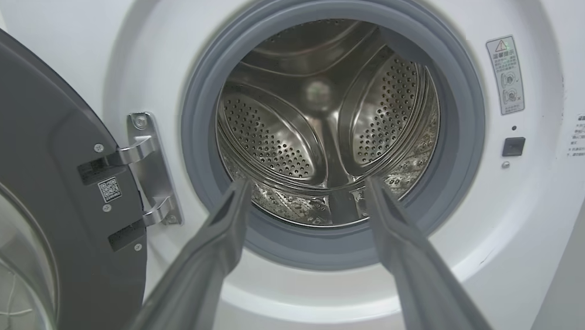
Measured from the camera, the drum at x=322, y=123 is 27.8 inches away.
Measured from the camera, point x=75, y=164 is 10.2 inches away.
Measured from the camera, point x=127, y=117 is 12.7 inches away.
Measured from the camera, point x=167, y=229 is 15.0 inches away.
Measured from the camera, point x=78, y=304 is 10.9 inches away.
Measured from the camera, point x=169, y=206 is 14.3 inches away.
